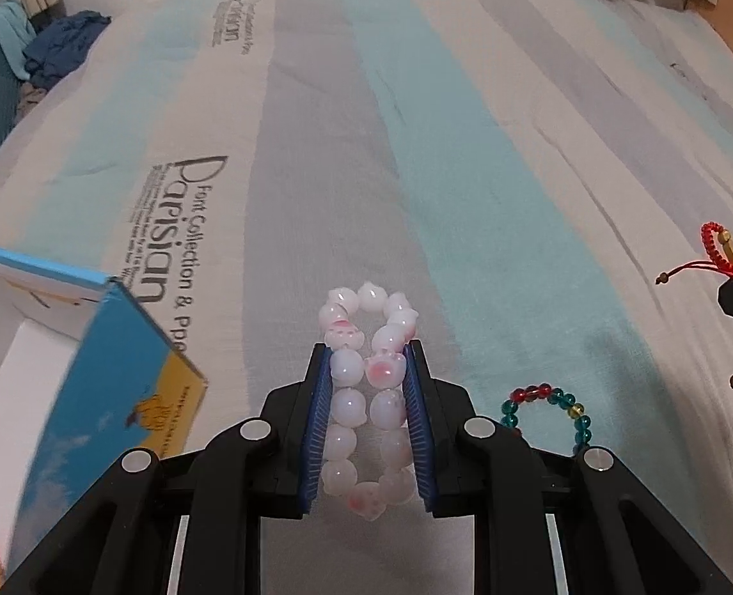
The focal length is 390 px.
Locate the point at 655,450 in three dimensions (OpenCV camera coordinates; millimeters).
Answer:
(204, 115, 208)

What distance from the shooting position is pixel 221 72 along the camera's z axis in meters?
0.523

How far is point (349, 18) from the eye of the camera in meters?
0.610

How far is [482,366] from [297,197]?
223 mm

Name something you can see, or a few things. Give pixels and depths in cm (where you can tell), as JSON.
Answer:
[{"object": "pink-and-white bead bracelet", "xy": [365, 394]}, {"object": "bed", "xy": [432, 131], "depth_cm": 41.4}, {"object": "blue lid", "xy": [107, 394], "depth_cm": 14.7}]

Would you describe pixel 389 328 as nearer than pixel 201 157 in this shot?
Yes

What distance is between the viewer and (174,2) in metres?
0.669

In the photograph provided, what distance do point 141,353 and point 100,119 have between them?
52.6 centimetres

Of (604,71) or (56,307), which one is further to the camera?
(604,71)

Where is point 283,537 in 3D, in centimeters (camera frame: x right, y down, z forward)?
(-4.7, 14.0, 19.5)

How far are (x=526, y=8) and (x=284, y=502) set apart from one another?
3.225ft

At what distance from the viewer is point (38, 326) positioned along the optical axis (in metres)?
0.263

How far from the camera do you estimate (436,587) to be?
17.8 cm

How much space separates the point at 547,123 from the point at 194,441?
1.672 feet

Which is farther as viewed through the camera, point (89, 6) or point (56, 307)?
point (89, 6)

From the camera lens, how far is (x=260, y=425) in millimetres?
80

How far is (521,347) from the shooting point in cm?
26.2

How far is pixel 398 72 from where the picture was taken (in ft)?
1.628
